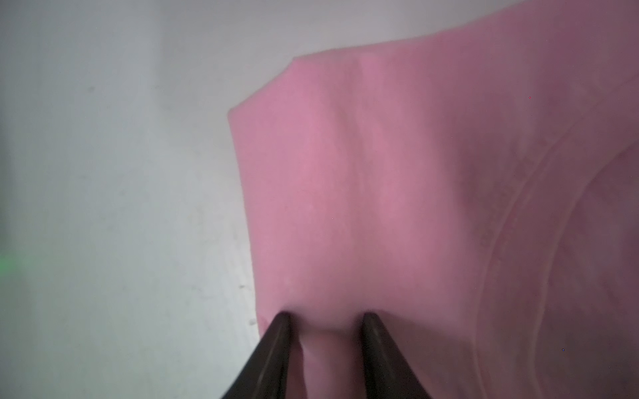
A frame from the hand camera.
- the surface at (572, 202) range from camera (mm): 78
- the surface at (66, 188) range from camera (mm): 125
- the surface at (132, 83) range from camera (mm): 123
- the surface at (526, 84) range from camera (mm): 83
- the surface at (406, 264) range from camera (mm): 84
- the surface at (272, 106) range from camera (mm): 104
